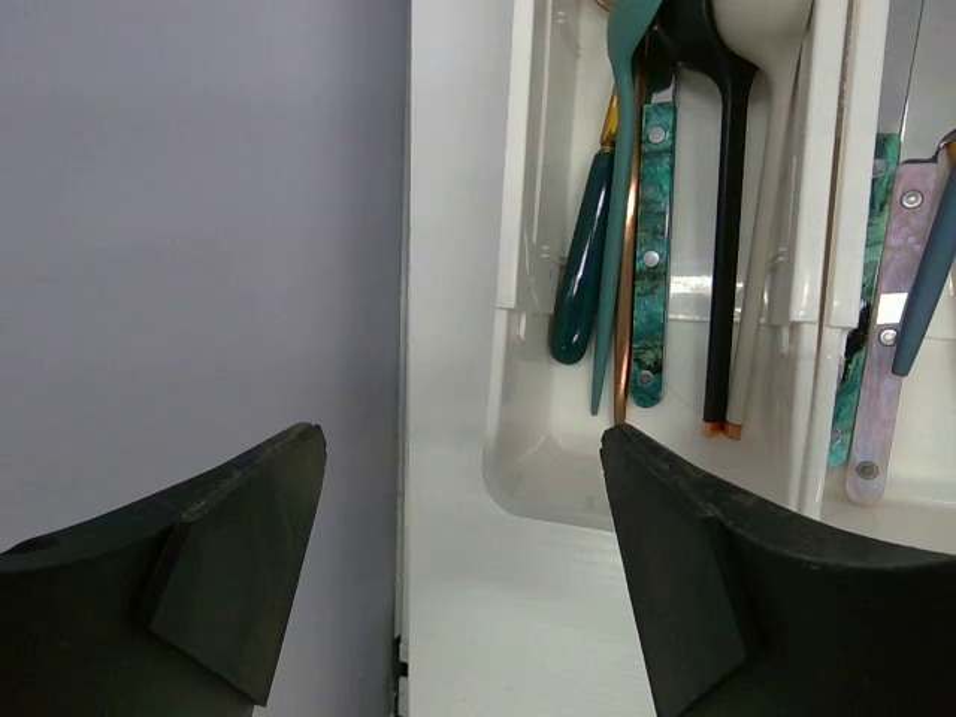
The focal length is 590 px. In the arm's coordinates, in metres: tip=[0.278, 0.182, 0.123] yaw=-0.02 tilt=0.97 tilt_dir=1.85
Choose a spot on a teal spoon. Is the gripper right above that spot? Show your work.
Teal spoon: pixel (632, 29)
Going straight down, the gripper lands at: (569, 409)
Offset right in the image ≈ 0.035 m
Offset up in the image ≈ 0.132 m
Image right, in the arm's axes = (cos(yaw), sin(yaw)) = (cos(-0.02), sin(-0.02)) = (1.000, -0.020)
Image up, in the arm's axes = (-sin(yaw), cos(yaw)) = (0.020, 1.000)
Move = offset right · image right + offset up · image up = 0.035 · (1.000, -0.020) + 0.132 · (0.020, 1.000) = (0.038, 0.131) m
New position = tip + move = (0.278, 0.182) + (0.038, 0.131) = (0.316, 0.313) m
Distance to move = √(0.038² + 0.131²) = 0.136 m
Lined up (within 0.02 m)? 0.136 ≥ 0.02, so no
